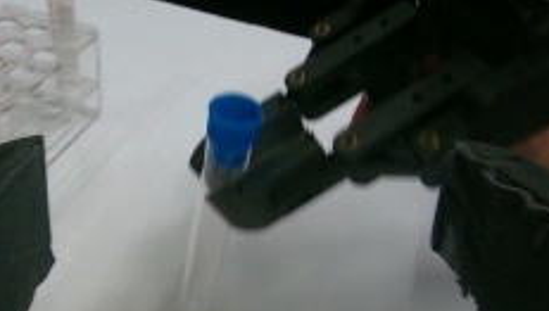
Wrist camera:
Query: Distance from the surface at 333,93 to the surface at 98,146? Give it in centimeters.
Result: About 21.6 cm
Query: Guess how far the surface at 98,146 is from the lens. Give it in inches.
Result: About 13.9 in
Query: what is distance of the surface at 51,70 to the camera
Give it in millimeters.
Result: About 295 mm
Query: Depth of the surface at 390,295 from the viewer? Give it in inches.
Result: About 11.9 in
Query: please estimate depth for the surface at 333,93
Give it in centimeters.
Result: About 19.5 cm
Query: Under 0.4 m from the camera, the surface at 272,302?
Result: Yes
